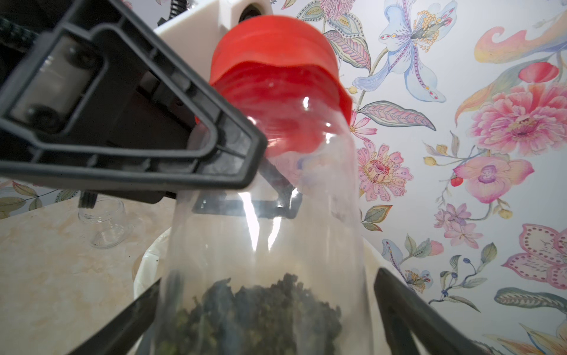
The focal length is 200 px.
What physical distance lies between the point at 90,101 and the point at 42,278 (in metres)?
0.612

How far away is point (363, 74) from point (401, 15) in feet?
0.396

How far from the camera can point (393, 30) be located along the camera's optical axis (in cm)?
43.1

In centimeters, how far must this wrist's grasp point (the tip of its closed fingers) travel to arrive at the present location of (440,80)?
50.8

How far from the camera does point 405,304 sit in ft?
0.244

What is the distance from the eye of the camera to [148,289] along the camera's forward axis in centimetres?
7.9

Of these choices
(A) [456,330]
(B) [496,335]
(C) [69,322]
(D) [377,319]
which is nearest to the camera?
(A) [456,330]

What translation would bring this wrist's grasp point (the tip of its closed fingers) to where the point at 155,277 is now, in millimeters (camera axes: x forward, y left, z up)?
(89, 114, -42)

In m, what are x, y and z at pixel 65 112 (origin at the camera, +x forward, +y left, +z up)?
(0.063, 0.067, 0.017)

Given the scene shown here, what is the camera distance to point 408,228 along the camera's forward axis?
51.2 cm

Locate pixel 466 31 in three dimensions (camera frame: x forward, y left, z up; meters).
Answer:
(0.367, -0.353, 0.240)

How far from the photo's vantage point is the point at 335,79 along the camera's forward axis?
7.9 centimetres

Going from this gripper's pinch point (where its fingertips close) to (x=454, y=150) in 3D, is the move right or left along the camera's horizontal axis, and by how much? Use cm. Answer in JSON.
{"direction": "right", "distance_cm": 37.6}

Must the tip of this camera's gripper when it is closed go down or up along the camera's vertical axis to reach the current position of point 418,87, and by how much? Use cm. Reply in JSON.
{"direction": "up", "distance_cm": 21.9}

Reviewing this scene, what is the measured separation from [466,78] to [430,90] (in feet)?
0.184

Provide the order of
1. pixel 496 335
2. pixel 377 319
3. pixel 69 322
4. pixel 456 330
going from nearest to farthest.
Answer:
pixel 456 330
pixel 377 319
pixel 69 322
pixel 496 335

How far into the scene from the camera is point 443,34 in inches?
15.20

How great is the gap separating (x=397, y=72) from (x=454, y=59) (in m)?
0.096

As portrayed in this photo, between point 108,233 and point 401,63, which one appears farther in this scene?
point 108,233

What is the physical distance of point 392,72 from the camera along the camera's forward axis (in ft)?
1.477

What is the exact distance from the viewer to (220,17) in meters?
0.117

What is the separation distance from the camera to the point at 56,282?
419 mm

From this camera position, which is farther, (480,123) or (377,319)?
(480,123)

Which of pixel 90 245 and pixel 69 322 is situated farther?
pixel 90 245

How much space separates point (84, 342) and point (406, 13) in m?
0.595

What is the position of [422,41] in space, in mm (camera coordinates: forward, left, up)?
(407, -300, 247)

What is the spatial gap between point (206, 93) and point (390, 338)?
0.116 m
